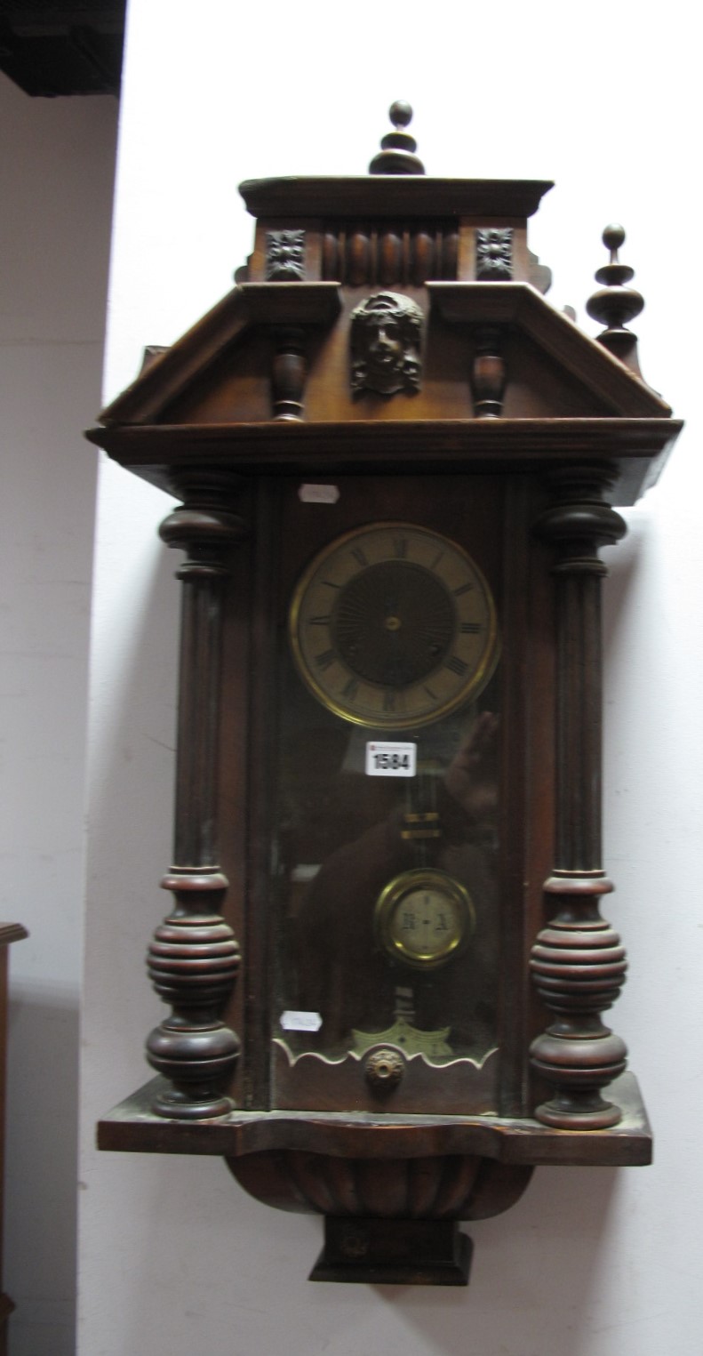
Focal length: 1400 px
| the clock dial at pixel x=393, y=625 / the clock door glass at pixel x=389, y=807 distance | 14.2 centimetres |
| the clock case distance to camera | 108.6 centimetres |
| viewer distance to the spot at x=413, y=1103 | 106.2 centimetres |
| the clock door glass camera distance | 108.7 centimetres |
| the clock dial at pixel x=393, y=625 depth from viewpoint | 109.9 centimetres |
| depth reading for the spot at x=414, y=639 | 109.4 centimetres |
